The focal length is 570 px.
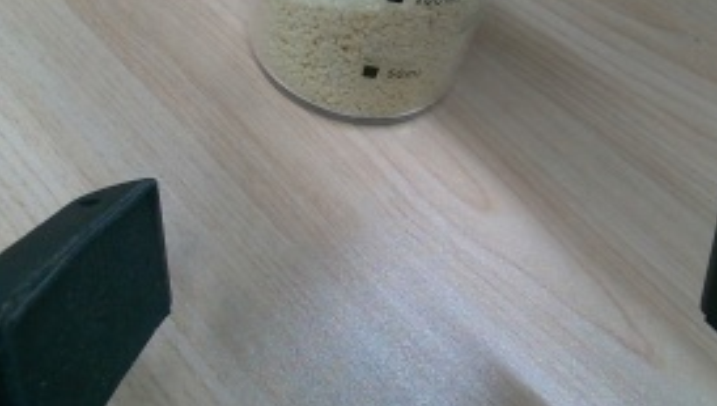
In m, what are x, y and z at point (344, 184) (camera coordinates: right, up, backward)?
(-0.003, 0.004, -0.134)

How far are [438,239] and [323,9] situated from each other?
57 millimetres

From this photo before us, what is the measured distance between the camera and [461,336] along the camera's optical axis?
0.119m

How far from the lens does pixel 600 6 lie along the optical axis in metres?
0.201

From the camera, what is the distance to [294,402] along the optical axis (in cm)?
10.6

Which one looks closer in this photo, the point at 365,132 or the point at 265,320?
the point at 265,320

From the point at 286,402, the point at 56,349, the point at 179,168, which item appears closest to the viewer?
the point at 56,349

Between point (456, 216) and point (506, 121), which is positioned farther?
point (506, 121)

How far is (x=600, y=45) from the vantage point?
0.188 m

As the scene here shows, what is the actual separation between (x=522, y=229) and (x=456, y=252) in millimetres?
19

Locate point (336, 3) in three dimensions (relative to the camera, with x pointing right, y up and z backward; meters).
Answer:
(-0.005, 0.042, -0.117)

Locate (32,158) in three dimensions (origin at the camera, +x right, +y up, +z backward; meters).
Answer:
(-0.068, 0.010, -0.121)

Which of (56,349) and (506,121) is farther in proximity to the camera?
(506,121)

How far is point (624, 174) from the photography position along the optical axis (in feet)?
0.511

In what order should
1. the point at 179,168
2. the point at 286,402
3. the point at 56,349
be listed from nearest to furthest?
the point at 56,349, the point at 286,402, the point at 179,168

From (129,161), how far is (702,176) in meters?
0.156

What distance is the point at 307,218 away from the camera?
0.417ft

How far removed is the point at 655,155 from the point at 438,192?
73 millimetres

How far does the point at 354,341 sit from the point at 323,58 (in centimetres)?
6.2

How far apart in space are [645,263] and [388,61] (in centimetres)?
8.1

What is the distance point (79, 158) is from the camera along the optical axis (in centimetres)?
12.4

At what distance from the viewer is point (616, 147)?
0.528 feet

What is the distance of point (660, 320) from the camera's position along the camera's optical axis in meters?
0.132
